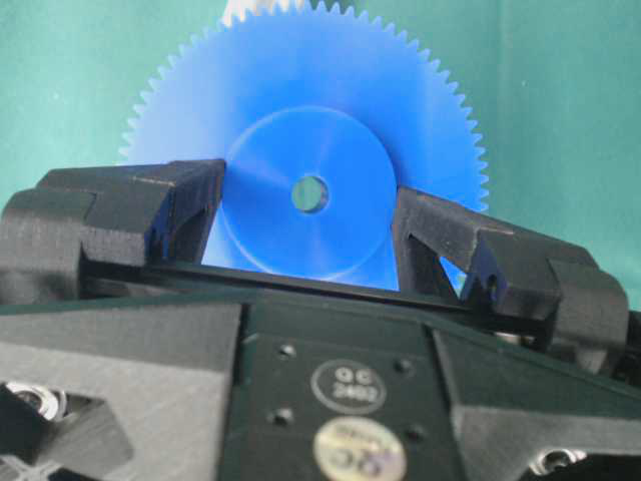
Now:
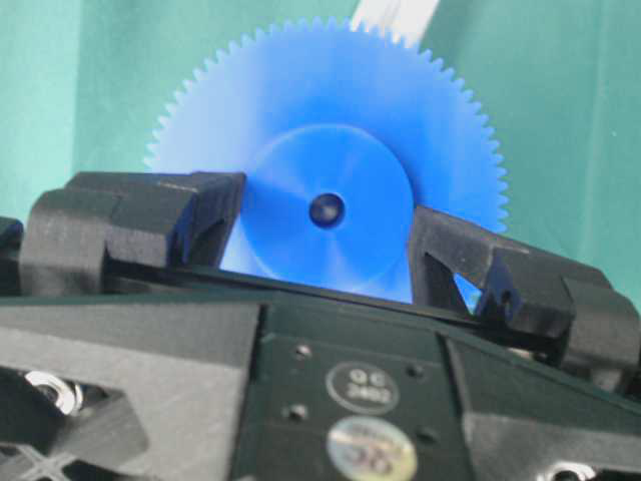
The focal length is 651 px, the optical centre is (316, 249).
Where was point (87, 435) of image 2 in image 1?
moved
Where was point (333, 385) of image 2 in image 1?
moved
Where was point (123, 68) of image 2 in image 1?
out of view
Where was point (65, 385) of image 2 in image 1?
moved
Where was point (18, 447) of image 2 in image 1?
moved
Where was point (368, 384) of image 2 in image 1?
moved
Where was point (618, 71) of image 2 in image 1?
[501, 34]
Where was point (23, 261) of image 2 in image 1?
moved
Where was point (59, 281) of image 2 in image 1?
moved
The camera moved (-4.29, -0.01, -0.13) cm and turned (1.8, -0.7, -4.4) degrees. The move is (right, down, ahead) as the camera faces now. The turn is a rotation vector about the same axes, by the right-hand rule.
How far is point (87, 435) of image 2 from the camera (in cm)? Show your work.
Match in image 1: it moved, so can't triangulate
Depth: about 9.5 cm
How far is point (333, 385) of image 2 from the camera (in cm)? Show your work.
Match in image 1: it moved, so can't triangulate
Depth: about 8.4 cm
